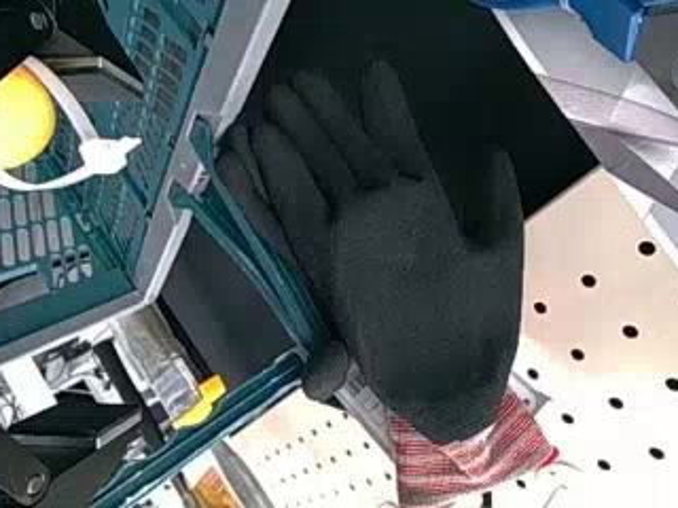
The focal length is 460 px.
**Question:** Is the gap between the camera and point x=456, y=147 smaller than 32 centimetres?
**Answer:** yes

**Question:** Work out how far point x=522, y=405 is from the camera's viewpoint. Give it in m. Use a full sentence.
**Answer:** Point x=522, y=405 lies at roughly 0.233 metres from the camera.

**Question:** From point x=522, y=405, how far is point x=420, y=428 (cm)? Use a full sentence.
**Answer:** Point x=522, y=405 and point x=420, y=428 are 6.7 centimetres apart.

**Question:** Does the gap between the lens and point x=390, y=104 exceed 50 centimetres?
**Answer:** no

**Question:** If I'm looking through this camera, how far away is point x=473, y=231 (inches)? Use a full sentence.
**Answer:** Point x=473, y=231 is at a depth of 8.8 inches.

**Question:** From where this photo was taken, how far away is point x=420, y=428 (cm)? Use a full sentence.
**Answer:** Along the camera's viewing axis, point x=420, y=428 is 20.0 centimetres out.

